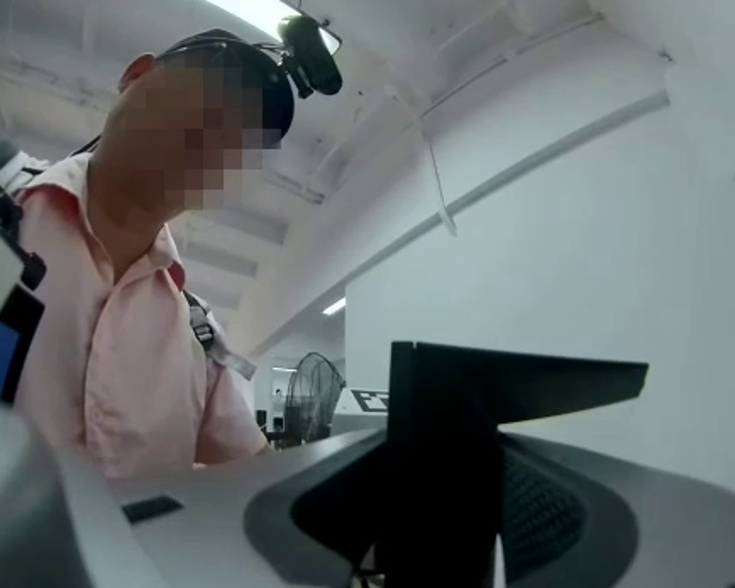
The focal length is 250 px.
### I'd like the distance from the camera to the surface at (x=503, y=232).
I'd say 103.4 cm.

### I'd like the distance from the camera to the surface at (x=351, y=82).
I'd say 177.9 cm.

### I'd like the distance from the camera to the surface at (x=583, y=116).
I'd say 75.5 cm.

### I'd like the distance from the camera to the surface at (x=414, y=243).
I'd say 152.1 cm.

### I'd like the distance from the camera to the surface at (x=624, y=238).
I'd say 60.3 cm.

